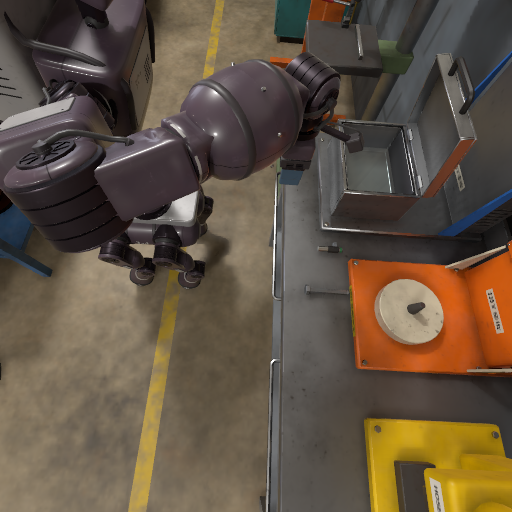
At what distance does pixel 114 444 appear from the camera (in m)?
1.435

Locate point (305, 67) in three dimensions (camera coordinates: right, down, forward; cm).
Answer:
(6.7, -25.5, 40.6)

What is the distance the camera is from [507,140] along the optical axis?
74.7 centimetres

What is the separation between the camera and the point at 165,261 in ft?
4.073

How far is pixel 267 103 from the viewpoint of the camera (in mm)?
331

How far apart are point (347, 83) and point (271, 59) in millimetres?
667

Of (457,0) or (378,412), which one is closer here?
(378,412)

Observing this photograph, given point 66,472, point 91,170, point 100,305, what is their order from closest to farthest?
point 91,170, point 66,472, point 100,305

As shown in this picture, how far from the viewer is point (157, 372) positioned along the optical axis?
156.8 cm

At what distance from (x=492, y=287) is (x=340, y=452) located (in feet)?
1.829

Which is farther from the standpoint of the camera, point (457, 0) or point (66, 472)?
point (66, 472)

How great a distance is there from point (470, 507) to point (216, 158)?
0.629m

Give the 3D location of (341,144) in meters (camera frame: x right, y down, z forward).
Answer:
(0.248, -0.323, 0.867)

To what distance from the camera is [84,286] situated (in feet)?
5.648

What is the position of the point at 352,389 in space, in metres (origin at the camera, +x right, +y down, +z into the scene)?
(0.243, 0.336, 0.753)

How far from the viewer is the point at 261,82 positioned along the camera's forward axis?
1.087 ft

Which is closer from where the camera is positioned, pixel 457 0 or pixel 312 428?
pixel 312 428

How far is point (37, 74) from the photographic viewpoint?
0.632 meters

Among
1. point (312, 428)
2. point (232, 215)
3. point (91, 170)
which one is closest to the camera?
point (91, 170)

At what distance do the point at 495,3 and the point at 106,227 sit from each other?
146.2cm

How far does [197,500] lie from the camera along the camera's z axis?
53.94 inches

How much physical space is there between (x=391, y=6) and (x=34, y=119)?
227.7cm

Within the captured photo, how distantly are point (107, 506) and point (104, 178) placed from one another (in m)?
1.679
